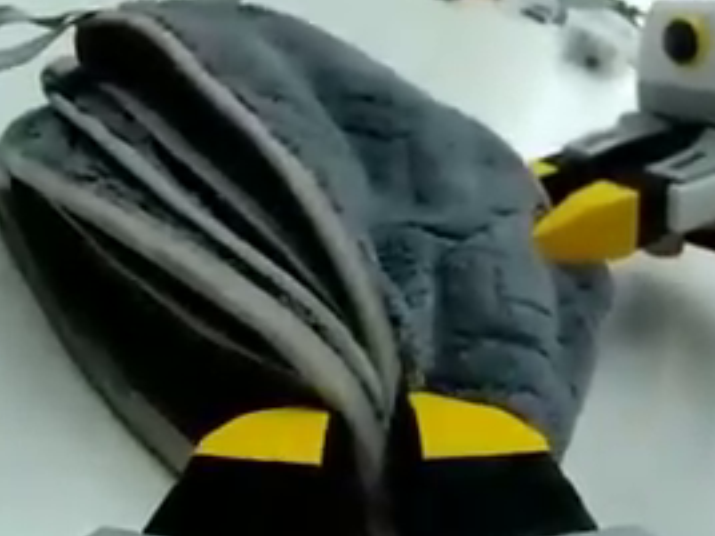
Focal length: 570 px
The z-distance from the camera to the spot at pixel (516,84) is 67 centimetres.
The camera is separated from the spot at pixel (249,428) by 10 centimetres.
In the real scene, the spot at pixel (249,428) and the spot at pixel (81,457) are separated by 6 centimetres, point to point.
In camera coordinates, the spot at pixel (81,457) has a depth of 13 centimetres.
Of the spot at pixel (638,396) and the spot at pixel (92,348), the camera is closer to the spot at pixel (92,348).
Between the spot at pixel (604,356) and the spot at pixel (516,84), the distance is 50 centimetres.
Between the spot at pixel (609,236) and the spot at pixel (604,356), the greater distance from the camera belongs to the spot at pixel (604,356).
The distance from the spot at pixel (609,236) to the spot at pixel (92,348) is 18 centimetres.
